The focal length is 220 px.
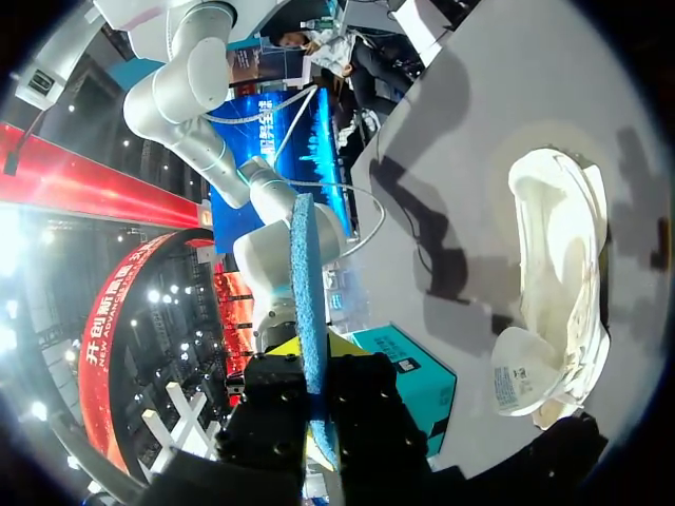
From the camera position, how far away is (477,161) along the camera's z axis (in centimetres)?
25.9

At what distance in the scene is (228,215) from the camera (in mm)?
2129

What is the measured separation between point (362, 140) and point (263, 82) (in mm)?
3821

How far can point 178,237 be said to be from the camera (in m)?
4.62

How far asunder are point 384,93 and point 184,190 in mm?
6588

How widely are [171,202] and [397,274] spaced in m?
5.89

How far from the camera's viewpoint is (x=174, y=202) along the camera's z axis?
4666 mm

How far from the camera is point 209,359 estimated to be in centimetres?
559.6

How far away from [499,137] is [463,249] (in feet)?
0.64

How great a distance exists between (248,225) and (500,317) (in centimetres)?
222.6

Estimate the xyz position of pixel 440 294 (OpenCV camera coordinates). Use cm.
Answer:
(22.8, 8.8, 41.7)

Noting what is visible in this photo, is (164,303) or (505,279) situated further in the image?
(164,303)

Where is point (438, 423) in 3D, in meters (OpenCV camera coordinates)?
(0.245, 0.387, 0.348)

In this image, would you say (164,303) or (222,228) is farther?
(164,303)

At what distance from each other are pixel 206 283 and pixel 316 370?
24.233 ft

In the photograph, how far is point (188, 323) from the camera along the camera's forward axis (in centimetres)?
516.1

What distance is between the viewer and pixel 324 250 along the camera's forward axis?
1.117 ft

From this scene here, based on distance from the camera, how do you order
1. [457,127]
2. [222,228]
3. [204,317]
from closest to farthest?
[457,127]
[222,228]
[204,317]

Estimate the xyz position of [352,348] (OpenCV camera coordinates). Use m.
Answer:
(0.010, 0.044, 0.095)

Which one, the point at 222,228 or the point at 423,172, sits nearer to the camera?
the point at 423,172

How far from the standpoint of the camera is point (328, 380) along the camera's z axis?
0.07 meters

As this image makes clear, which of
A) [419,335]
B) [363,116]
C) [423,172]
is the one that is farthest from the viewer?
[363,116]

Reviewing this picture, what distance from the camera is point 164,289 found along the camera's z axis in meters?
4.44
